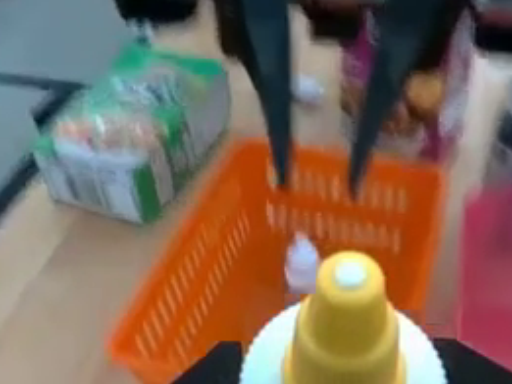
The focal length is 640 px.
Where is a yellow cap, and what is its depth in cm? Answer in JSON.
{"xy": [344, 361], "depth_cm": 7.4}
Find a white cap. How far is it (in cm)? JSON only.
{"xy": [301, 253], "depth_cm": 28.9}
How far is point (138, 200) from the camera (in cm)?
36.1
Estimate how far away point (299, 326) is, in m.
0.08
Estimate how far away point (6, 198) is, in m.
0.40
